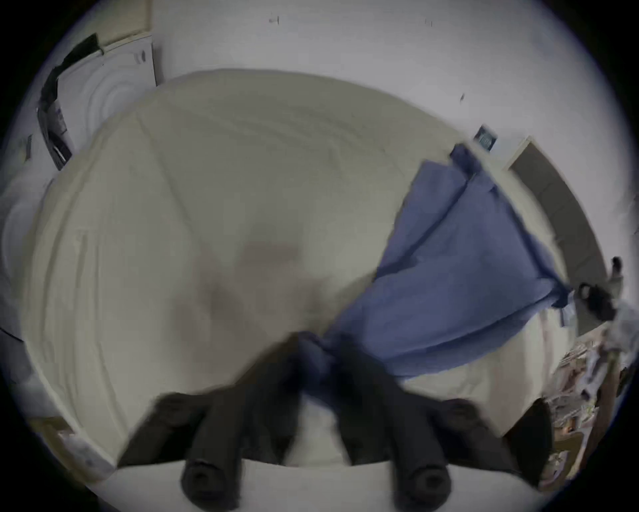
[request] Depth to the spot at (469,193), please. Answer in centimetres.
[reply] 19.8 centimetres
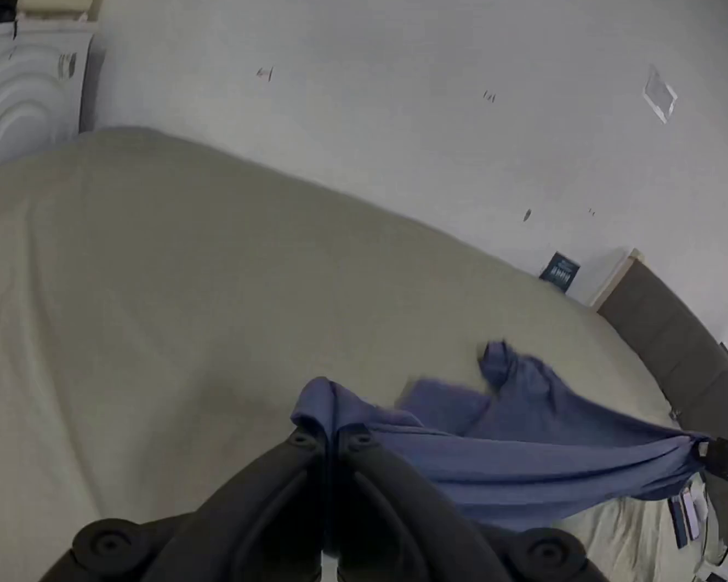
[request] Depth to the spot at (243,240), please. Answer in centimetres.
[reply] 46.3 centimetres
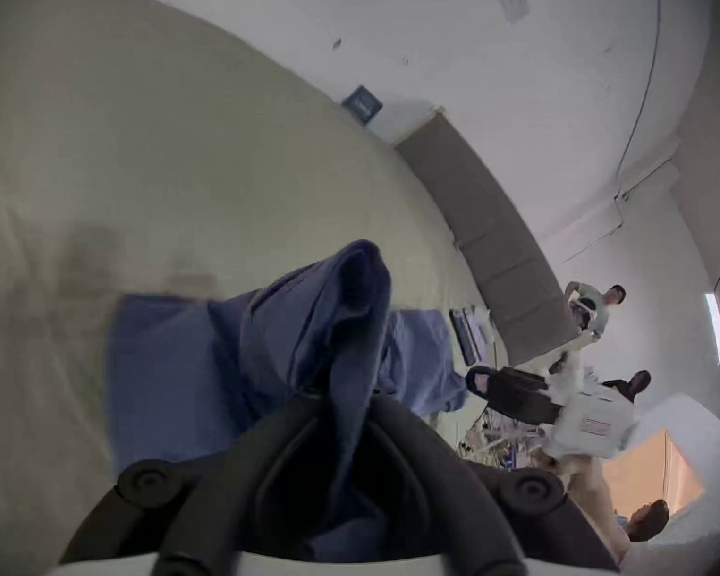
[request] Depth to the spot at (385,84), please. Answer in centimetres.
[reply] 92.7 centimetres
